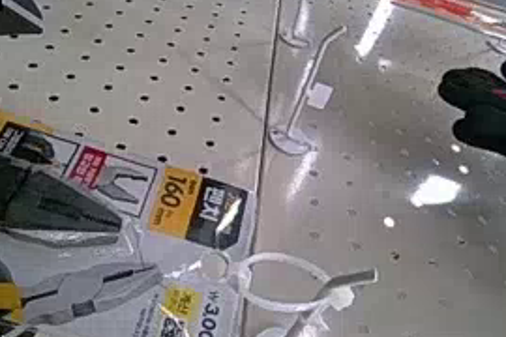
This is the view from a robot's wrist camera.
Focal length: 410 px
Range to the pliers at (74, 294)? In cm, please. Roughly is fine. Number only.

12

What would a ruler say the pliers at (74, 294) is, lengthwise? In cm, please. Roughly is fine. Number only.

4

